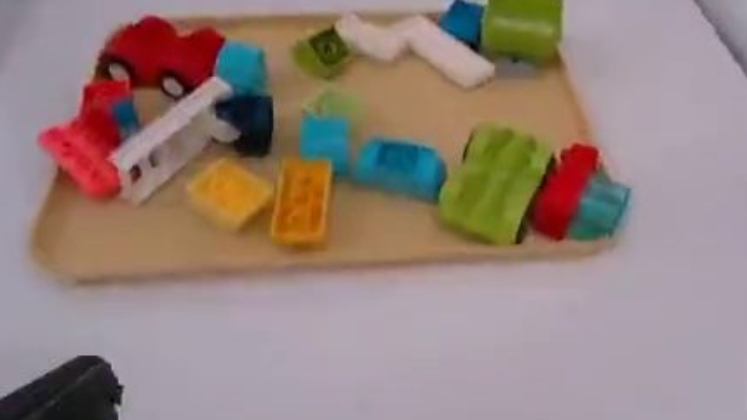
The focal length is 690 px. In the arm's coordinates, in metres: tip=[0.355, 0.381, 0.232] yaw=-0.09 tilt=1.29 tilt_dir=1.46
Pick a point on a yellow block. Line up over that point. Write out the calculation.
Yellow block: at (227, 194)
Spot straight below the gripper: below the picture
Error right in the picture ≈ -0.123 m
Error up in the picture ≈ 0.254 m
Picture right, in the arm's axes = (cos(yaw), sin(yaw)) = (cos(-0.09), sin(-0.09)) = (0.996, -0.090)
Picture up, in the arm's axes = (-sin(yaw), cos(yaw)) = (0.090, 0.996)
Move = error right × picture right + error up × picture up = -0.123 × (0.996, -0.090) + 0.254 × (0.090, 0.996) = (-0.100, 0.264) m
New position = tip + move = (0.355, 0.381) + (-0.100, 0.264) = (0.255, 0.645) m
Distance to move = √((-0.100)² + 0.264²) = 0.282 m
Already lined up (within 0.02 m)? 0.282 ≥ 0.02, so no
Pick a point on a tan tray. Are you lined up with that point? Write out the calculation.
Tan tray: at (87, 241)
Spot straight below the gripper: below the picture
Error right in the picture ≈ -0.208 m
Error up in the picture ≈ 0.229 m
Picture right, in the arm's axes = (cos(yaw), sin(yaw)) = (cos(-0.09), sin(-0.09)) = (0.996, -0.090)
Picture up, in the arm's axes = (-sin(yaw), cos(yaw)) = (0.090, 0.996)
Move = error right × picture right + error up × picture up = -0.208 × (0.996, -0.090) + 0.229 × (0.090, 0.996) = (-0.187, 0.247) m
New position = tip + move = (0.355, 0.381) + (-0.187, 0.247) = (0.168, 0.628) m
Distance to move = √((-0.187)² + 0.247²) = 0.310 m
Lined up (within 0.02 m)? 0.310 ≥ 0.02, so no
